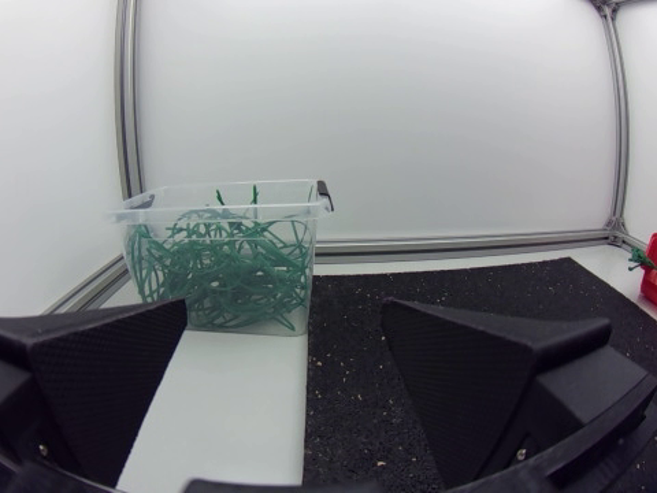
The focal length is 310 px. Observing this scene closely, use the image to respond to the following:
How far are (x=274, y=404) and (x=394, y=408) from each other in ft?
0.38

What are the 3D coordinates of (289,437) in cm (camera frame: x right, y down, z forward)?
(-2.8, 16.9, 23.6)

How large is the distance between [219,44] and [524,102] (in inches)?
27.40

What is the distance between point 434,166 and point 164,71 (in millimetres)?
603

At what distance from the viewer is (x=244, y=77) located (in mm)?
527

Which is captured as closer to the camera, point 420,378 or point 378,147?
point 420,378

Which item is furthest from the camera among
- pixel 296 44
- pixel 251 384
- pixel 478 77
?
pixel 478 77

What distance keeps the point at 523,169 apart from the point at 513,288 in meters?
0.33

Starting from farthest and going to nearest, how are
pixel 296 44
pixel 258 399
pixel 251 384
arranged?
pixel 296 44 → pixel 251 384 → pixel 258 399

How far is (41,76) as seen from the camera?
0.25 meters

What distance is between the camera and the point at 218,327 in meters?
0.38

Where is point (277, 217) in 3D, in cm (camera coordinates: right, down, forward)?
(-5.1, -2.9, 30.7)

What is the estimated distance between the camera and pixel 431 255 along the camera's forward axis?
630mm

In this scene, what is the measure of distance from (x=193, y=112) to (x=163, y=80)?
0.349ft

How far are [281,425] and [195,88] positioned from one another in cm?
60.1

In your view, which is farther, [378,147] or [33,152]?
[378,147]

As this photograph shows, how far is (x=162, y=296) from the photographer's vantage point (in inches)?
14.20

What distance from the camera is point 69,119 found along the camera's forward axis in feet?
1.12

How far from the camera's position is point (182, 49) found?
493mm

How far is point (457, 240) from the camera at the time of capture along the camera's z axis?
0.63m

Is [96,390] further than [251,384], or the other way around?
[251,384]

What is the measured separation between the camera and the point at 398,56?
53.1 centimetres

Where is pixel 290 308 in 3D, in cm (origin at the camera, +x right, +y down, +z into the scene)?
(-4.5, 7.6, 37.2)
